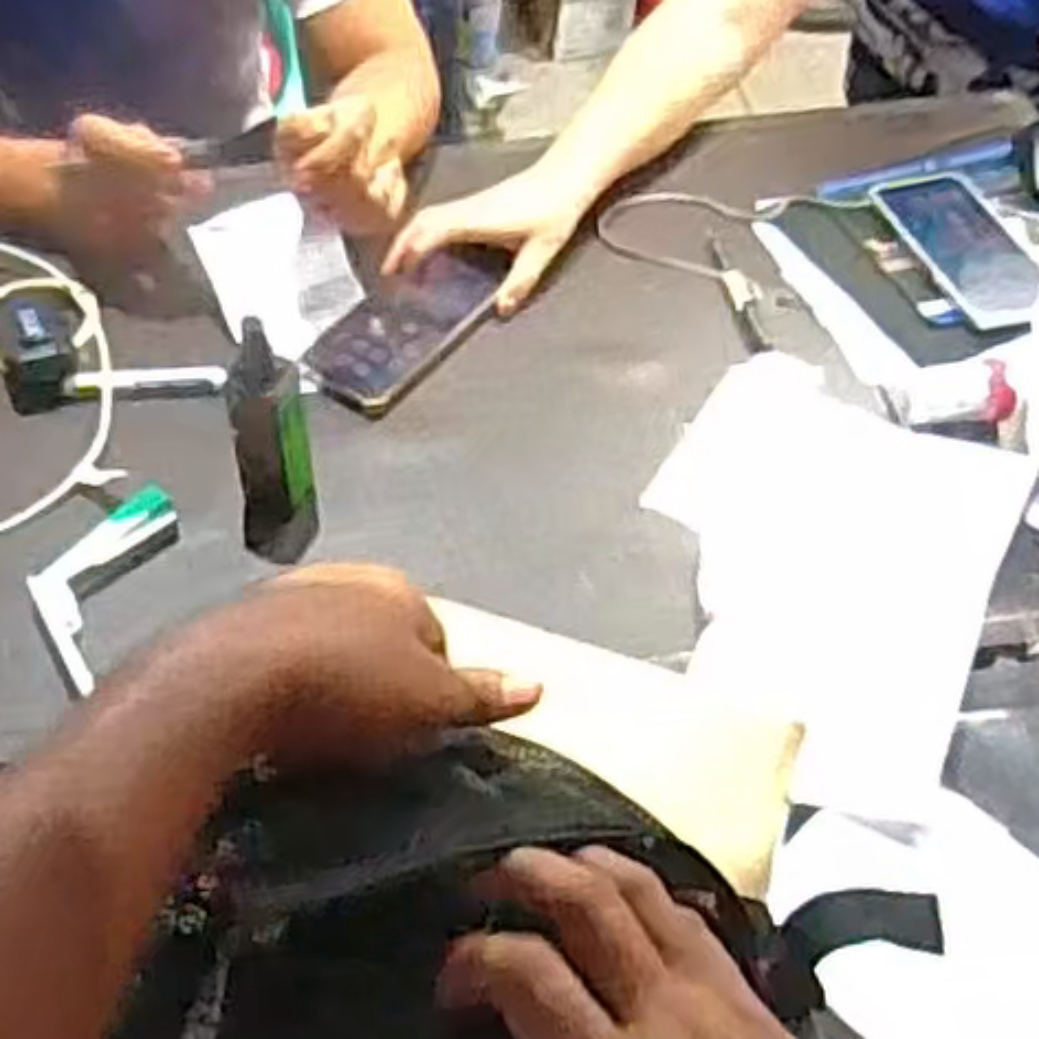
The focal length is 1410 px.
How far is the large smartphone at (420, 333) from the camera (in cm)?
102.8
